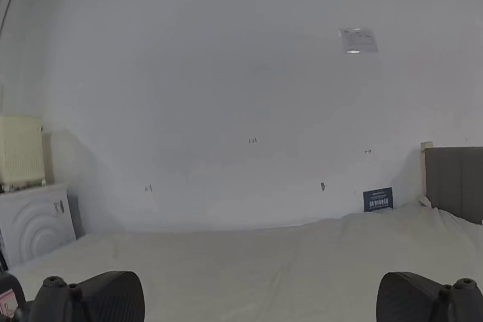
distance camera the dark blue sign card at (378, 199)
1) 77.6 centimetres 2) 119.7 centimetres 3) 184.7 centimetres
2
